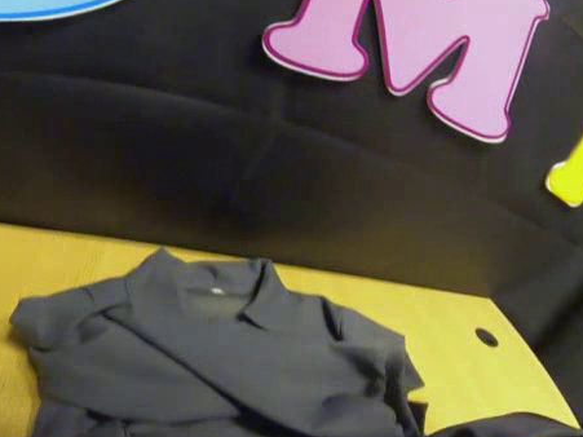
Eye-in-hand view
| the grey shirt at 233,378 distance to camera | 32 centimetres |
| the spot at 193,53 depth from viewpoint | 38 centimetres |
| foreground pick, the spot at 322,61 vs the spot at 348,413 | the spot at 348,413 |
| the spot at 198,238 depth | 56 centimetres |
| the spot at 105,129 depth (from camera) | 42 centimetres |
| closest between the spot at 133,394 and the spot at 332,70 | the spot at 133,394 |
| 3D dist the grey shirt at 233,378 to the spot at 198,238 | 28 centimetres |
